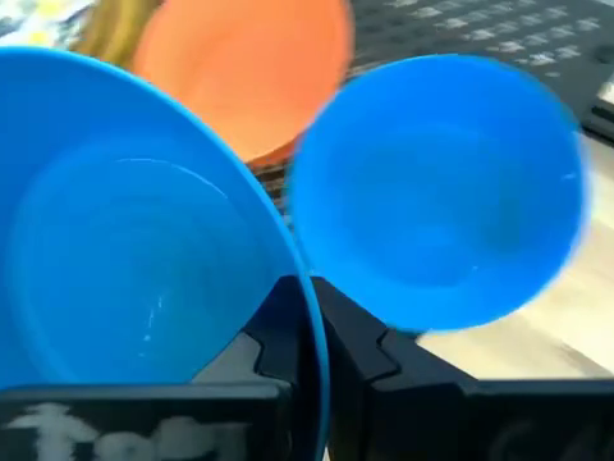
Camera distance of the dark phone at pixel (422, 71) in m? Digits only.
no dark phone in this image
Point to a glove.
glove not visible
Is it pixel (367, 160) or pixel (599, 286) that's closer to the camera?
pixel (367, 160)
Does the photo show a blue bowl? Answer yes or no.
yes
